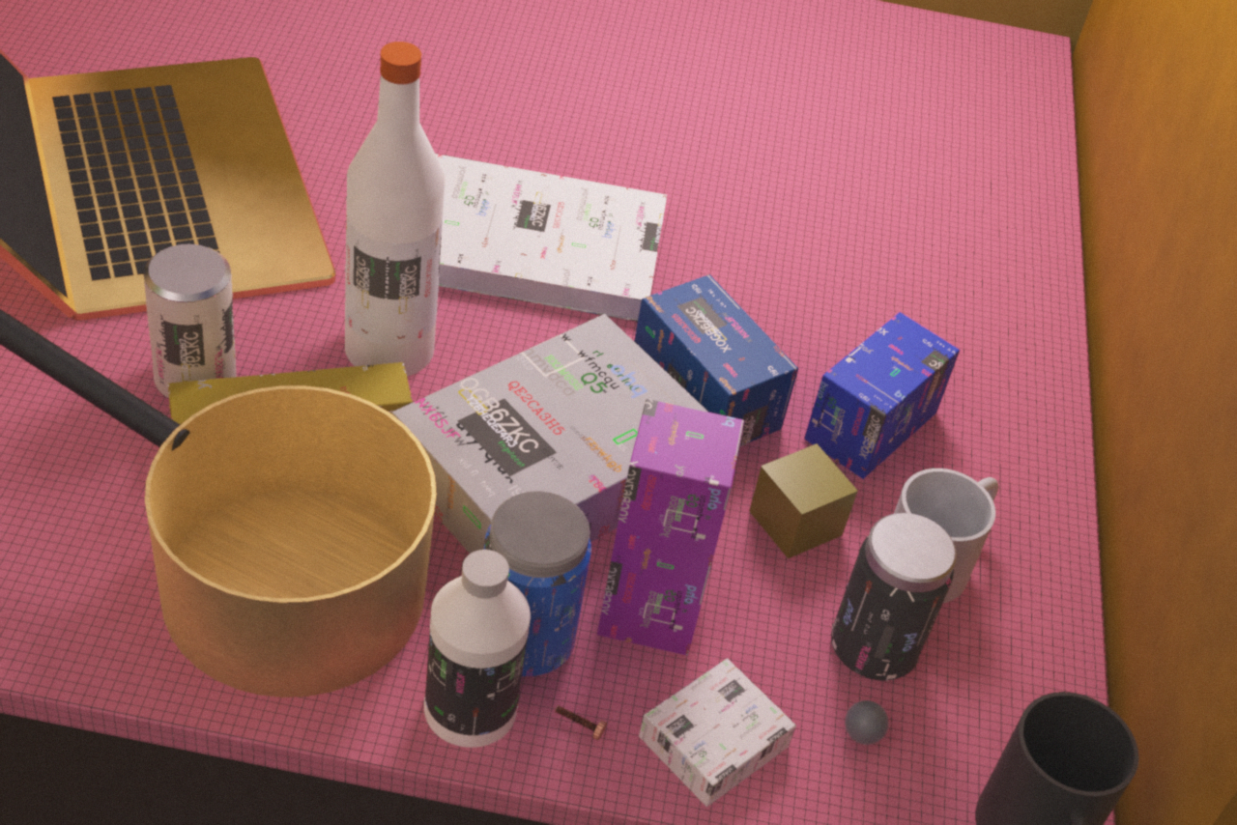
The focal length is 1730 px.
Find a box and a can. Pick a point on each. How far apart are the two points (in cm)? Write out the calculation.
Box: at (880, 394), depth ≈ 139.9 cm
Can: at (189, 315), depth ≈ 132.8 cm
Gap in the image plane ≈ 54.6 cm
Depth gap = 139.9 − 132.8 = 7.1 cm
Total distance = √(gap in the image plane² + depth gap²) = √(54.6² + 7.1²) = 55.1 cm
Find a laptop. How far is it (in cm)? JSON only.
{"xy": [151, 182], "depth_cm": 156.8}
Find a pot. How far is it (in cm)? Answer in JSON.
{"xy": [274, 526], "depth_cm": 132.3}
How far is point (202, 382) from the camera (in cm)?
137.0
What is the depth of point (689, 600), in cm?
124.5
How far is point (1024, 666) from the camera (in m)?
1.324
